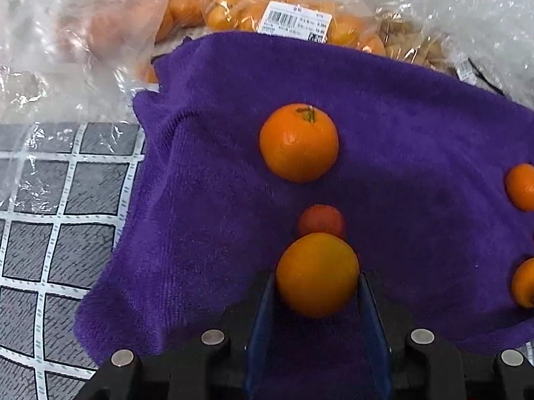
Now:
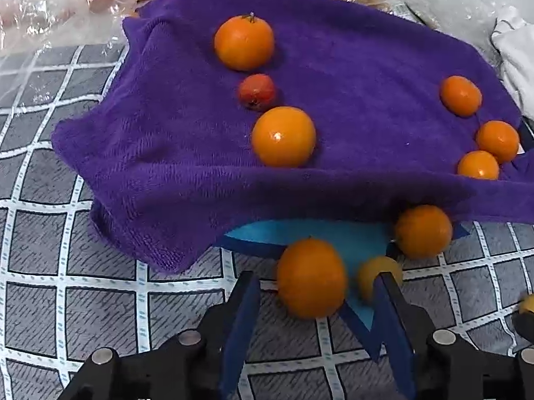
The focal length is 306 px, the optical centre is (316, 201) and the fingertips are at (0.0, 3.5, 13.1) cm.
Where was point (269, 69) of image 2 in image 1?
[330, 178]
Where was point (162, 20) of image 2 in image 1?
[186, 114]
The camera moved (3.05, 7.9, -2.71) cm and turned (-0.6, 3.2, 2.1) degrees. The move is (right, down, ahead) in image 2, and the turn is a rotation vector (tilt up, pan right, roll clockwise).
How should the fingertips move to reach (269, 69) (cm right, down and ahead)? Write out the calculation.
Same point in image 1: (330, 178)
Lens distortion: too large to triangulate
Estimated depth ≈ 20.8 cm
Right of the camera ≈ -3.4 cm
Down from the camera ≈ -9.7 cm
Offset = (right, down, depth) − fingertips = (-3.4, -9.7, 20.8) − (0.0, 3.5, 13.1) = (-3.4, -13.2, 7.7) cm
Between the fingers? no
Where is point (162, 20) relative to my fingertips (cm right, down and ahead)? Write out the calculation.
Same point in image 1: (186, 114)
Lens distortion: too large to triangulate
Estimated depth ≈ 15.8 cm
Right of the camera ≈ -10.3 cm
Down from the camera ≈ -12.1 cm
Offset = (right, down, depth) − fingertips = (-10.3, -12.1, 15.8) − (0.0, 3.5, 13.1) = (-10.3, -15.6, 2.7) cm
Between the fingers? no
